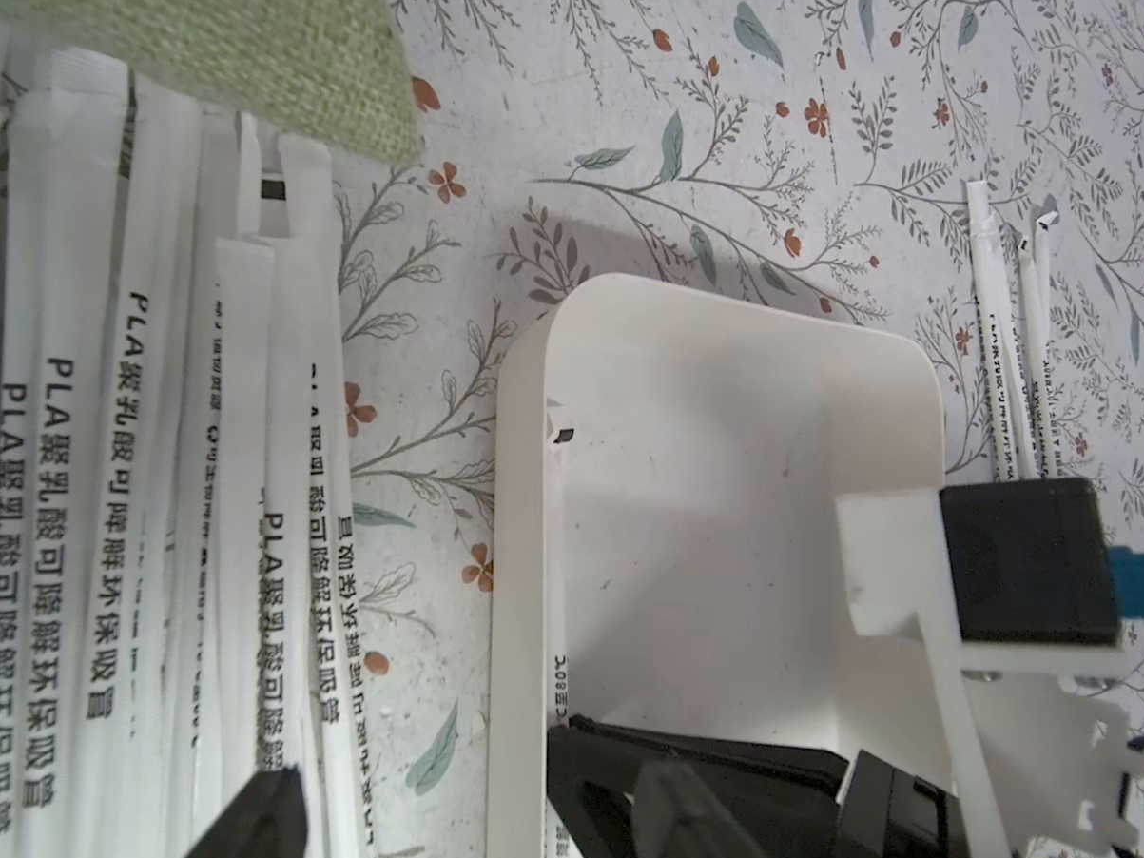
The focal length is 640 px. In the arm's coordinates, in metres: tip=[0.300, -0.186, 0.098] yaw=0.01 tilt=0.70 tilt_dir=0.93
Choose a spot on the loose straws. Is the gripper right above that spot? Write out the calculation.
Loose straws: at (63, 467)
Where the gripper would land: (342, 665)
Offset right in the image ≈ -0.065 m
Offset up in the image ≈ 0.049 m
Image right, in the arm's axes = (cos(yaw), sin(yaw)) = (cos(0.01), sin(0.01)) = (1.000, 0.010)
Image up, in the arm's axes = (-sin(yaw), cos(yaw)) = (-0.010, 1.000)
Move = offset right × image right + offset up × image up = -0.065 × (1.000, 0.010) + 0.049 × (-0.010, 1.000) = (-0.065, 0.048) m
Target = tip + move = (0.300, -0.186) + (-0.065, 0.048) = (0.235, -0.138) m
Distance to move = √((-0.065)² + 0.048²) = 0.081 m
Lined up (within 0.02 m)? 0.081 ≥ 0.02, so no
